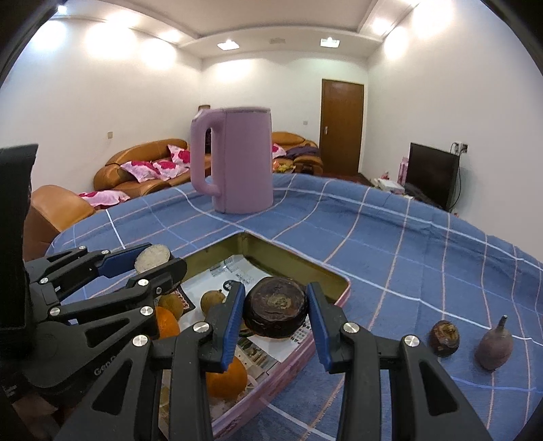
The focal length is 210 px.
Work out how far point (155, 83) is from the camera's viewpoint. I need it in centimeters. 236.4 centimeters
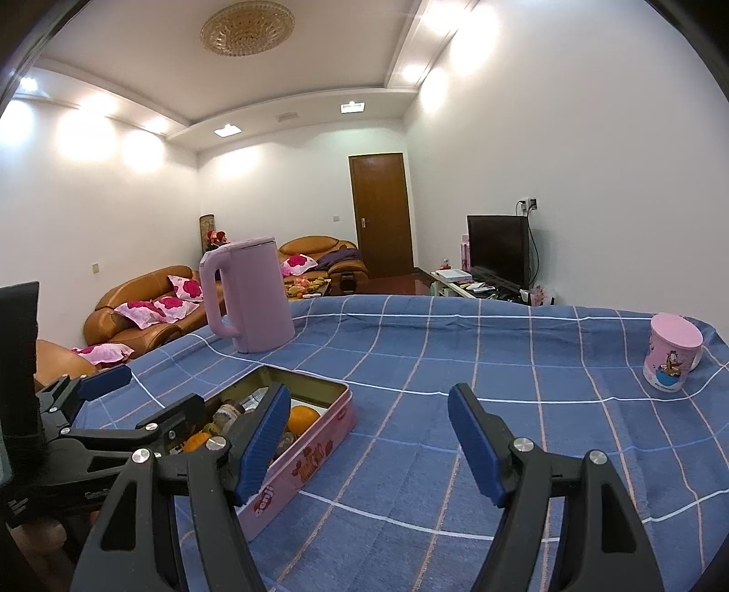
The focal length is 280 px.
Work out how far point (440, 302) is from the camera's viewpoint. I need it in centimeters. 49.5 centimeters
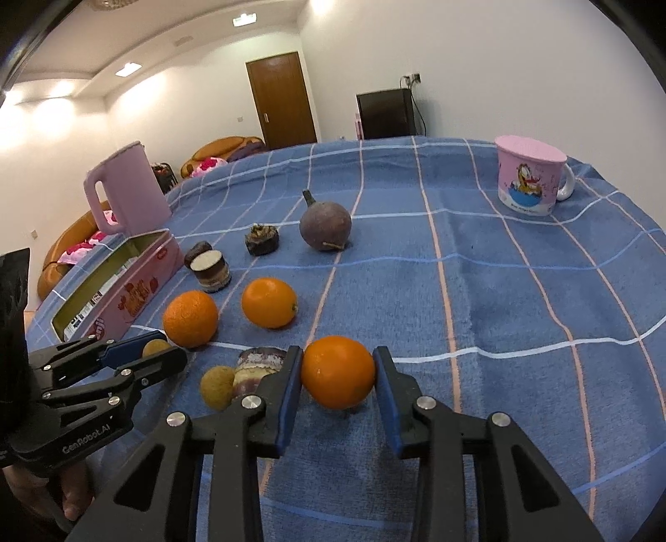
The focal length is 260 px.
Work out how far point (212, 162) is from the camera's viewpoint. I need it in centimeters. 298.4 centimeters
